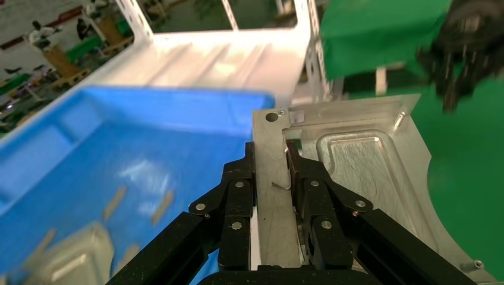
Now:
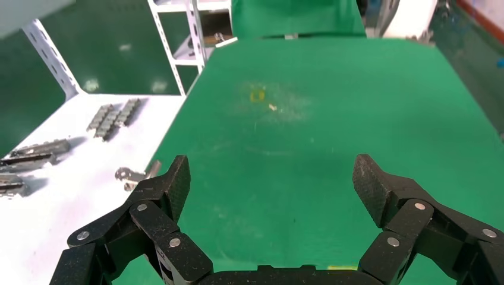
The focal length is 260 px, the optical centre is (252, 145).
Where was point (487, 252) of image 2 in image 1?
on the gripper
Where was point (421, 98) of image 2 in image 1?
out of view
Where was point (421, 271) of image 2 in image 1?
out of view
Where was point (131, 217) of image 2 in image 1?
on the gripper
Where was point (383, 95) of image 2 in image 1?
out of view
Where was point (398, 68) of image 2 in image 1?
out of view
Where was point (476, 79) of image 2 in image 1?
out of view
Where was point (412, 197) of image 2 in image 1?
on the gripper
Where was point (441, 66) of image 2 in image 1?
out of view
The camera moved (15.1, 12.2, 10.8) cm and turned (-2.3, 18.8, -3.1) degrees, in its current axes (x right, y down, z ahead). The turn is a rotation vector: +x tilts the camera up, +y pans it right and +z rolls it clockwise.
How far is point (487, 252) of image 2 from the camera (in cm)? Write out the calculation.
Match in image 1: it moves with the camera, so can't triangulate
Depth ≈ 8.4 cm
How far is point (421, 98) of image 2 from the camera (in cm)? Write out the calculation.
Match in image 1: out of view, so can't triangulate
Depth ≈ 55.9 cm
